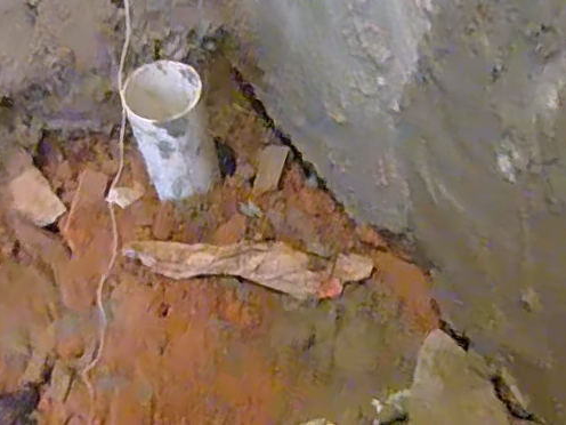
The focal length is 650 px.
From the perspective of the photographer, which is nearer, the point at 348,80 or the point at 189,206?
the point at 348,80

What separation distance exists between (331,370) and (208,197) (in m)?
0.267

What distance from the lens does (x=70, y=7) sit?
769 millimetres

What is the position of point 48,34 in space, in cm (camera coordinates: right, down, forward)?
(-28.6, -21.6, 77.9)

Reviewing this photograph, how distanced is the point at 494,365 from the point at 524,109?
0.902ft

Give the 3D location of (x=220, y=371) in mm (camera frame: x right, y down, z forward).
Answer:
(-70, 180, 727)

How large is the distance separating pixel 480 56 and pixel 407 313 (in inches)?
15.12

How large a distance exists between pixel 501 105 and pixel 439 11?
0.288ft

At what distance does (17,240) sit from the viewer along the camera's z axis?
87.0cm

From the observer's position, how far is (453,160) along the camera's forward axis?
1.833 feet

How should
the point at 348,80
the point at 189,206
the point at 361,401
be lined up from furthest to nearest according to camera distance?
the point at 189,206
the point at 361,401
the point at 348,80

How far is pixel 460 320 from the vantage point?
26.54 inches

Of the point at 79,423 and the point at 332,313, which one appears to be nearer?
the point at 79,423

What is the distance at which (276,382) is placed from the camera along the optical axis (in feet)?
2.416

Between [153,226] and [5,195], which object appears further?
[5,195]

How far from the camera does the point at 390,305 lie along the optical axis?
2.593 ft

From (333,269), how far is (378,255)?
57mm

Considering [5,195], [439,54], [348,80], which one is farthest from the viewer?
[5,195]

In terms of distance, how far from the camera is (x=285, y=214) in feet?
2.743

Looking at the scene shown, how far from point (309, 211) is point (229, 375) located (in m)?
0.237

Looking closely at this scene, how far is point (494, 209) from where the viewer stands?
0.533 meters

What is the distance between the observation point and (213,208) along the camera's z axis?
815 mm

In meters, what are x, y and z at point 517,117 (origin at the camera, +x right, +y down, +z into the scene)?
(0.166, -0.068, 0.463)
